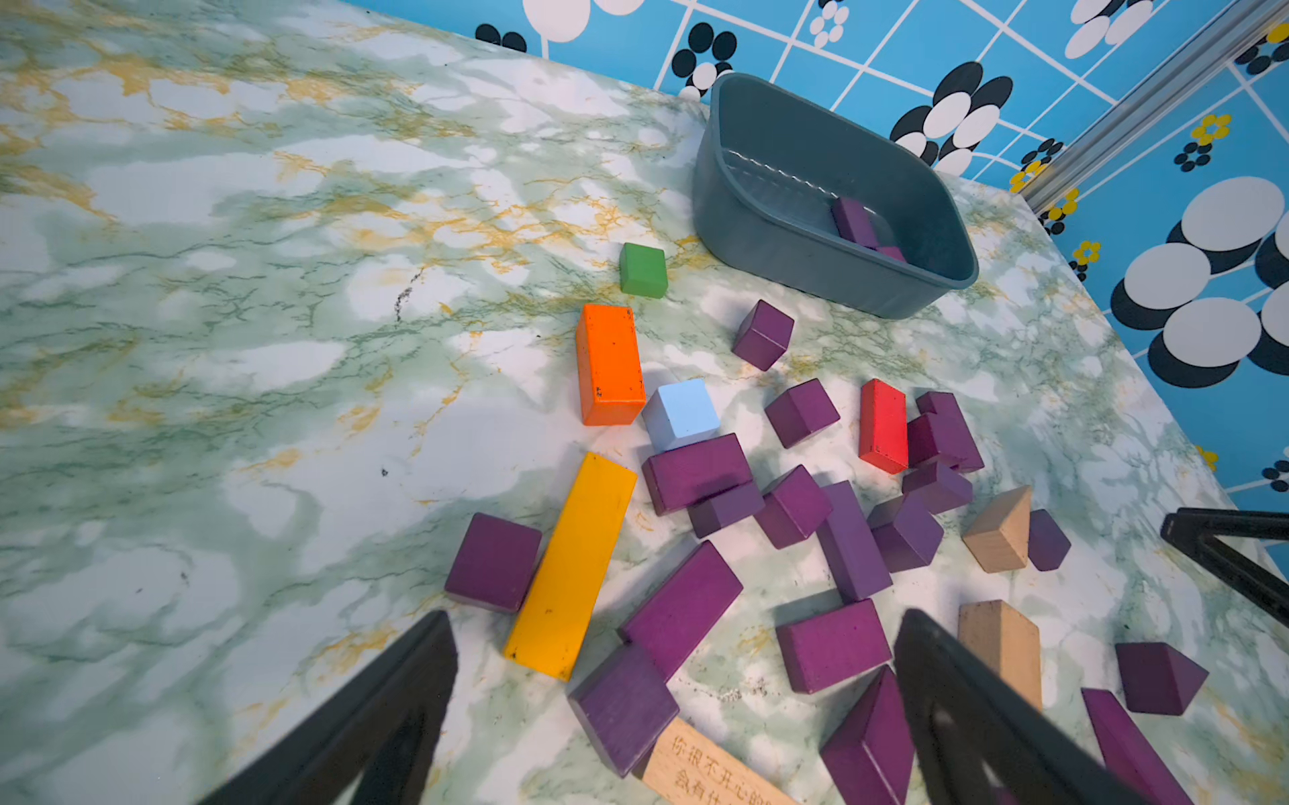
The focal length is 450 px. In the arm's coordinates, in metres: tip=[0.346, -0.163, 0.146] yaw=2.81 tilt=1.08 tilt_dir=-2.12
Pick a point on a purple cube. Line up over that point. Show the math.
Purple cube: pixel (494, 565)
Going straight down, the gripper lands at: (562, 660)
Offset right in the picture ~ -0.033 m
Offset up in the picture ~ 0.030 m
Picture right, in the arm's axes = (cos(yaw), sin(yaw)) = (cos(2.81), sin(2.81)) = (-0.946, 0.326)
Picture up, in the arm's axes = (-sin(yaw), cos(yaw)) = (-0.326, -0.946)
Move = offset right * picture right + offset up * picture up = -0.033 * (-0.946, 0.326) + 0.030 * (-0.326, -0.946) = (0.021, -0.039) m
New position = tip + move = (0.346, -0.163) + (0.021, -0.039) = (0.367, -0.202) m
Length of the move = sqrt(0.021**2 + (-0.039)**2) = 0.044 m
Lined up to begin with (within 0.02 m)? 0.044 >= 0.02, so no
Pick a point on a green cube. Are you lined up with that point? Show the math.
Green cube: pixel (642, 263)
Going straight down, the gripper lands at: (562, 660)
Offset right in the picture ~ 0.028 m
Offset up in the picture ~ 0.220 m
Picture right, in the arm's axes = (cos(yaw), sin(yaw)) = (cos(2.81), sin(2.81)) = (-0.946, 0.326)
Picture up, in the arm's axes = (-sin(yaw), cos(yaw)) = (-0.326, -0.946)
Move = offset right * picture right + offset up * picture up = 0.028 * (-0.946, 0.326) + 0.220 * (-0.326, -0.946) = (-0.098, -0.199) m
New position = tip + move = (0.346, -0.163) + (-0.098, -0.199) = (0.248, -0.362) m
Length of the move = sqrt((-0.098)**2 + (-0.199)**2) = 0.222 m
Lined up (within 0.02 m)? 0.222 >= 0.02, so no
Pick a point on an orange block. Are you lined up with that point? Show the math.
Orange block: pixel (611, 378)
Going straight down, the gripper lands at: (562, 660)
Offset right in the picture ~ 0.009 m
Offset up in the picture ~ 0.122 m
Picture right, in the arm's axes = (cos(yaw), sin(yaw)) = (cos(2.81), sin(2.81)) = (-0.946, 0.326)
Picture up, in the arm's axes = (-sin(yaw), cos(yaw)) = (-0.326, -0.946)
Move = offset right * picture right + offset up * picture up = 0.009 * (-0.946, 0.326) + 0.122 * (-0.326, -0.946) = (-0.048, -0.112) m
New position = tip + move = (0.346, -0.163) + (-0.048, -0.112) = (0.298, -0.275) m
Length of the move = sqrt((-0.048)**2 + (-0.112)**2) = 0.122 m
Lined up (within 0.02 m)? 0.122 >= 0.02, so no
